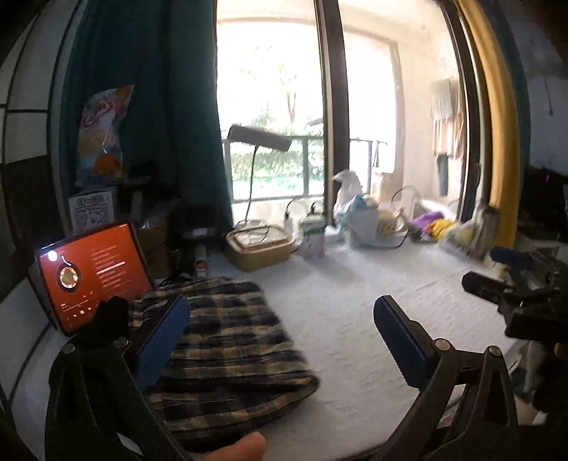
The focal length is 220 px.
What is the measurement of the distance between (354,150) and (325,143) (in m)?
1.740

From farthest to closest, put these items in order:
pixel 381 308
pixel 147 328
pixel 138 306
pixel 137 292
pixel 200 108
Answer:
pixel 200 108 → pixel 137 292 → pixel 138 306 → pixel 381 308 → pixel 147 328

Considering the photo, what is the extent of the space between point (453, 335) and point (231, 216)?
584mm

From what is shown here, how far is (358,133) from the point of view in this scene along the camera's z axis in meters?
2.061

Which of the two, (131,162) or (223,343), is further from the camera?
(131,162)

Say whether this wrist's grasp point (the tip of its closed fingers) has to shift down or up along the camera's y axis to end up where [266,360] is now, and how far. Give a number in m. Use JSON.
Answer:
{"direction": "down", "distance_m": 0.113}

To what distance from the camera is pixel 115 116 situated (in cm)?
40.6

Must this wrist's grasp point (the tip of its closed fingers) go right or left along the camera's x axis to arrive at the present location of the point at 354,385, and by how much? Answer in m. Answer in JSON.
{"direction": "right", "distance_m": 0.094}

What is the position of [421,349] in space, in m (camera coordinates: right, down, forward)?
(0.054, 0.044, 0.063)

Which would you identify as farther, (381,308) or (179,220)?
(179,220)

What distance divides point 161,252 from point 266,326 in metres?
0.305

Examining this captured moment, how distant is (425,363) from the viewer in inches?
2.24

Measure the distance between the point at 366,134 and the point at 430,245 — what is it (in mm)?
1930

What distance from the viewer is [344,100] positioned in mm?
580

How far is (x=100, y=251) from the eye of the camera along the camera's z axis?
12.40 inches

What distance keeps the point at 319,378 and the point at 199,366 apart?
0.153 metres

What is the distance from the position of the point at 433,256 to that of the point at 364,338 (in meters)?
0.376

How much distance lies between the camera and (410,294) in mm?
382

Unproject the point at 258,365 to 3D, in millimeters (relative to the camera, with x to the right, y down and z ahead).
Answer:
(-27, 149, 217)

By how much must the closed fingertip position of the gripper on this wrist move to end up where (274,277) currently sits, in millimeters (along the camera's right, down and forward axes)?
(-16, 61, 348)

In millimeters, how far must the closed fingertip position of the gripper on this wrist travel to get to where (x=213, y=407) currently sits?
165

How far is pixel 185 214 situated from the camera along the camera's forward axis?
0.508 meters

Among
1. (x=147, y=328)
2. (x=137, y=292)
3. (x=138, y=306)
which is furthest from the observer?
(x=137, y=292)

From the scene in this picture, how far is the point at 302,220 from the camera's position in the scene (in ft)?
1.717

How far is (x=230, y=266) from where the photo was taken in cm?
52.1

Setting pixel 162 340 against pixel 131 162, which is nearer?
pixel 162 340

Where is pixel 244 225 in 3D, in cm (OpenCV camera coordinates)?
(-9.9, -2.4, 58.1)
